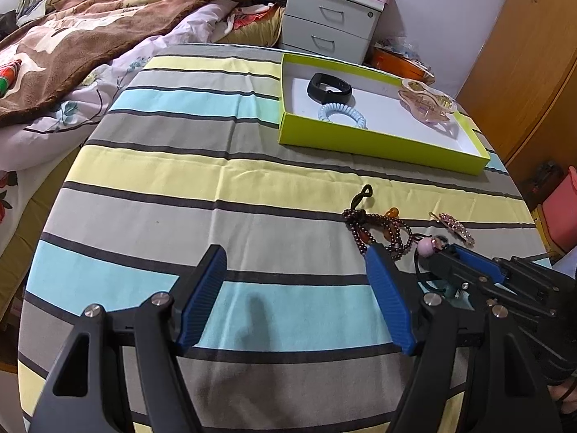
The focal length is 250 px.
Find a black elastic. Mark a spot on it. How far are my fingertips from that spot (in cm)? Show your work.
Where the fingertips would meet: at (294, 247), depth ≈ 13.1 cm
Black elastic: at (320, 95), depth ≈ 28.0 cm
Forward = object depth - fingertip depth = 28.0 - 13.1 = 14.9 cm
Right of the fingertips ≈ 3.0 cm
Down from the fingertips ≈ -13.6 cm
Straight-line distance = √(forward² + right² + down²) = √(14.9² + 3.0² + (-13.6)²) = 20.4 cm
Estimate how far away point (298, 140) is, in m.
0.229
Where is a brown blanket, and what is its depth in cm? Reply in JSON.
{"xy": [135, 19], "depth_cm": 58.9}
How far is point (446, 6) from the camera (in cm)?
94.4
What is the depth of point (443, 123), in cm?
34.9
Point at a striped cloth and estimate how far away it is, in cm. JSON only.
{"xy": [186, 165], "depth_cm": 19.4}
